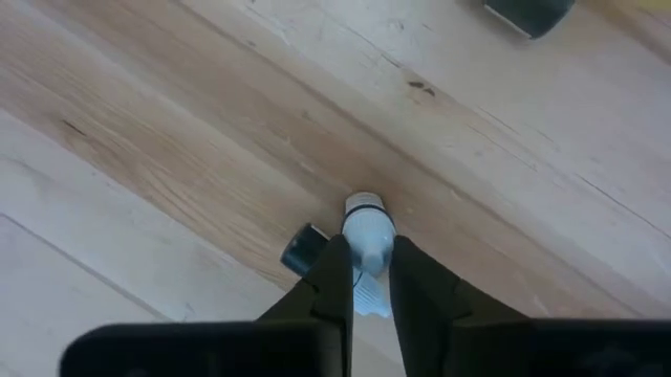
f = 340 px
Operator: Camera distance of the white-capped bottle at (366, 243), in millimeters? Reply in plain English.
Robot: In this image, the depth of the white-capped bottle at (366, 243) is roughly 102 millimeters.
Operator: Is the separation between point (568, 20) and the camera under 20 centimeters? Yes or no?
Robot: yes
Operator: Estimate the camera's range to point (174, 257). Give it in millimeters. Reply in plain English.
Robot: Relative to the camera, point (174, 257) sits at a depth of 149 millimeters.
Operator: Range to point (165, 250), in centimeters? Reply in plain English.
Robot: Looking through the camera, point (165, 250) is about 14.9 centimeters away.
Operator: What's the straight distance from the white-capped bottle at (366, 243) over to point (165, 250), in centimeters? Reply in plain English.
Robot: Point (165, 250) lies at a distance from the white-capped bottle at (366, 243) of about 9.7 centimeters.
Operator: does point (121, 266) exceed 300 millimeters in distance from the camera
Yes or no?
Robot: no
